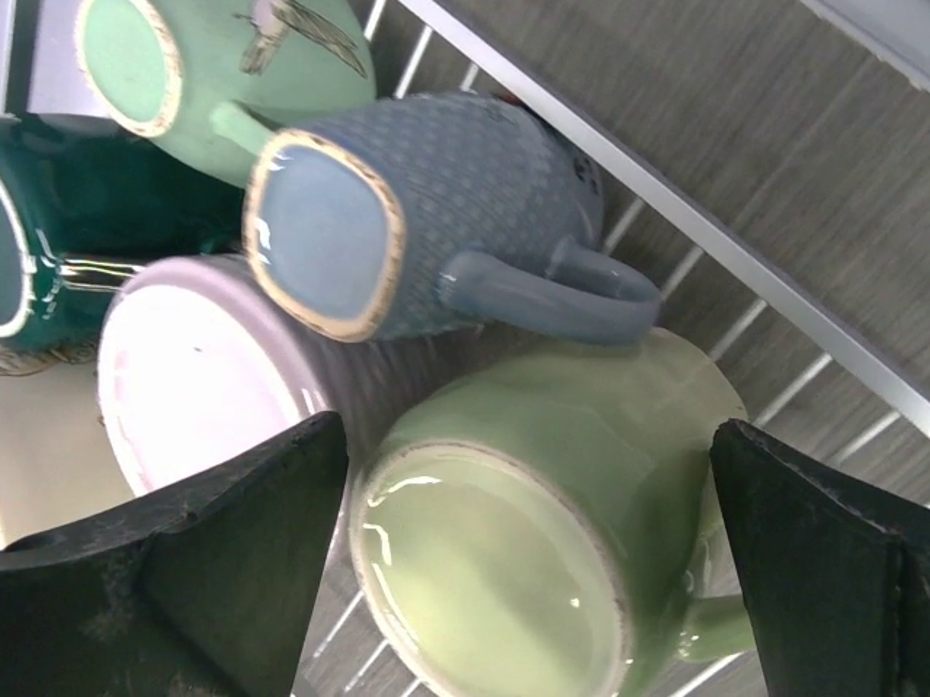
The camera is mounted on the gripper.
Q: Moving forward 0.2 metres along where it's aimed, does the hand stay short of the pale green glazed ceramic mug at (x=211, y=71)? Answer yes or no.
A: no
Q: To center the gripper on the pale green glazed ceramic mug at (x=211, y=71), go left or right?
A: From what I can see, left.
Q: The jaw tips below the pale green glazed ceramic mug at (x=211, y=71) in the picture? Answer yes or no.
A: Yes.
